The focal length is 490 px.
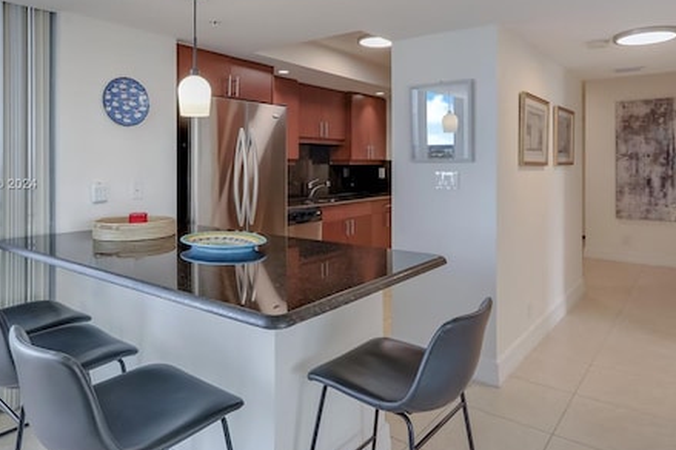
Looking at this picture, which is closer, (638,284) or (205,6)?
(205,6)

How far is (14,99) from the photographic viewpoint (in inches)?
91.9

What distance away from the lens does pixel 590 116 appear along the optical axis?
5.94 m

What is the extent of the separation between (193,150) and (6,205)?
1.08 m

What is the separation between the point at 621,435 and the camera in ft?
7.77

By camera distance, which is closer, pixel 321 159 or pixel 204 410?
pixel 204 410

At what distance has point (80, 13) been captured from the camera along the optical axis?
246 cm

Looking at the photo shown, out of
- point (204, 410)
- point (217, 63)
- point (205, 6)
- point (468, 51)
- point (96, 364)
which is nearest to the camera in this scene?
point (204, 410)

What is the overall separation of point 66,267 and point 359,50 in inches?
124

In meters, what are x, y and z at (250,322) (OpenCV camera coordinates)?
(-0.22, 0.24, 1.25)

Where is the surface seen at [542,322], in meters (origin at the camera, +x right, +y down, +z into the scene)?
(1.47, 0.69, 3.61)

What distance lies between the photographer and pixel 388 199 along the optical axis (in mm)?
5579

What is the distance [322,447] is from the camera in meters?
1.86

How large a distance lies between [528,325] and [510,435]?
1.16 m

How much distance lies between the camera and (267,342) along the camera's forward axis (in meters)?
1.64

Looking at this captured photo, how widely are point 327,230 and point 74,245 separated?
2684 mm

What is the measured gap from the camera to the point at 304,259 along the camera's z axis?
1.92m

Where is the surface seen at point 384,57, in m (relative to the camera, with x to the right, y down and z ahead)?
(0.43, -1.57, 4.46)

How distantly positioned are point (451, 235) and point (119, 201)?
1970 millimetres

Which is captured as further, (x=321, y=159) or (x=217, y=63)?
(x=321, y=159)

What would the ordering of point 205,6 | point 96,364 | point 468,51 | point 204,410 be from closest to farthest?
point 204,410
point 96,364
point 205,6
point 468,51

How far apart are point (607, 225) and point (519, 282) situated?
352 centimetres

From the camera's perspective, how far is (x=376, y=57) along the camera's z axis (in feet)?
14.6
